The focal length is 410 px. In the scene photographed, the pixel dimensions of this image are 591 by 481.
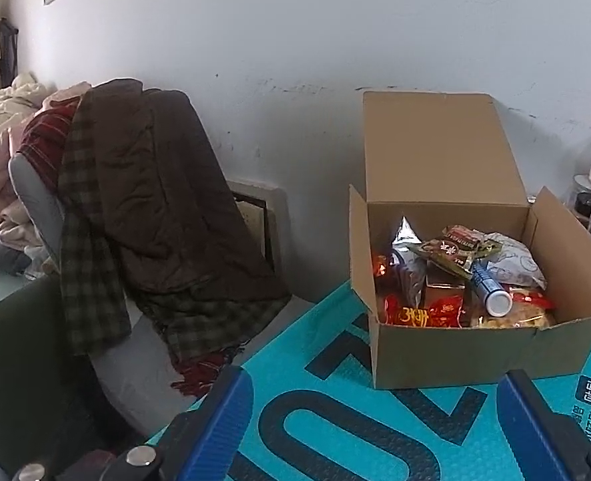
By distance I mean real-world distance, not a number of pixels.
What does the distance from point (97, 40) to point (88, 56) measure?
0.379 ft

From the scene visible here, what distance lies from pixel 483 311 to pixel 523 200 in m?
0.218

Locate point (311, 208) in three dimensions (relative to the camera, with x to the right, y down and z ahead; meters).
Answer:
(0.038, -0.080, 1.017)

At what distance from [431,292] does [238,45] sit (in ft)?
2.591

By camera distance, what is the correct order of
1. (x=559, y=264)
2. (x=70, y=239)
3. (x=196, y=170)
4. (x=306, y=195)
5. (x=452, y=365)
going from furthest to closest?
(x=306, y=195) → (x=196, y=170) → (x=70, y=239) → (x=559, y=264) → (x=452, y=365)

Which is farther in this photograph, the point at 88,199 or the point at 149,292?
the point at 149,292

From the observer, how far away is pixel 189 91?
3.650 ft

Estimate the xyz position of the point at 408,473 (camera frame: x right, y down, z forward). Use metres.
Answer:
(0.086, 0.192, 0.288)

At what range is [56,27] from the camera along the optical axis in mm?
1527

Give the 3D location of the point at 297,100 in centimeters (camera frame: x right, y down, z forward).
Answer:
(-0.3, -31.7, 89.7)

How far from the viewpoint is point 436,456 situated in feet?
0.981

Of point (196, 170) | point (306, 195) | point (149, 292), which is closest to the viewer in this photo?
point (149, 292)

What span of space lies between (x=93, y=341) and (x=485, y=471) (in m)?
0.672

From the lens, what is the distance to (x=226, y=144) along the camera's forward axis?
110.9 centimetres

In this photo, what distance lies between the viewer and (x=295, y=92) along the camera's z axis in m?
0.893

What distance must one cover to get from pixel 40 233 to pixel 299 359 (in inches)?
22.78

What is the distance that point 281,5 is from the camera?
0.809 meters

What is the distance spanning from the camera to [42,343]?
808mm

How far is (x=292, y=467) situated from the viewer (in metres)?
0.307

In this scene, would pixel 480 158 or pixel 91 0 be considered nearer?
pixel 480 158

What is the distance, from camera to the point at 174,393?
0.734 metres

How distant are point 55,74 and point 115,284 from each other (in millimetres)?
1589

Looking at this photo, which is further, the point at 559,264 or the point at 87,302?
the point at 87,302
